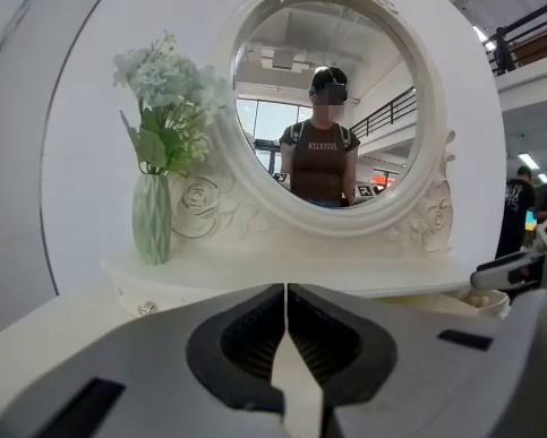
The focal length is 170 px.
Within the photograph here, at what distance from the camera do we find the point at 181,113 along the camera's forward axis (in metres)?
0.150

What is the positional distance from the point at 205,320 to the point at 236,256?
23.6 cm

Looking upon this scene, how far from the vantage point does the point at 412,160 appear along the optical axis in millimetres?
300

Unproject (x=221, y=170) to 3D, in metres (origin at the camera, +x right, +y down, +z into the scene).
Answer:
(-0.090, -0.082, 0.279)

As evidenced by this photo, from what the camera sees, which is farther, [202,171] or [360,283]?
[202,171]

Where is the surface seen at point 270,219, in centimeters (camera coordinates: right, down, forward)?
(-0.6, 0.0, 30.5)

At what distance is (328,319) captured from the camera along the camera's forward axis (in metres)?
0.071

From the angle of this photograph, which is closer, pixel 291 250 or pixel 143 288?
pixel 143 288

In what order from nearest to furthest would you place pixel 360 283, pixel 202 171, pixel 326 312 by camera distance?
pixel 326 312 < pixel 360 283 < pixel 202 171

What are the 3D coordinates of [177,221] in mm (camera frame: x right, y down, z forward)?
(-175, 7, 292)

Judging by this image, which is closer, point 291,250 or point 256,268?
point 256,268

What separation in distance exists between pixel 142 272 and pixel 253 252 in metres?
0.182

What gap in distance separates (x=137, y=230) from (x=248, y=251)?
0.604ft

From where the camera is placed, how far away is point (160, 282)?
186 mm

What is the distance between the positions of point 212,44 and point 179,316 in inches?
16.48

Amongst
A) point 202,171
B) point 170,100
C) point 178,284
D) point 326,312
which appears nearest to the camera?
point 326,312

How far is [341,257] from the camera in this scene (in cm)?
32.2

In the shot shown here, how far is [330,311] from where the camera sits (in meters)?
0.074

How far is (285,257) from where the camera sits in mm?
317

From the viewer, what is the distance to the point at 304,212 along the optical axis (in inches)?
11.36

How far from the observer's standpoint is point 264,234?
31.2cm

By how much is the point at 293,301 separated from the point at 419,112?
493mm

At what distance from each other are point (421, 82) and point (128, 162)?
73.8 cm
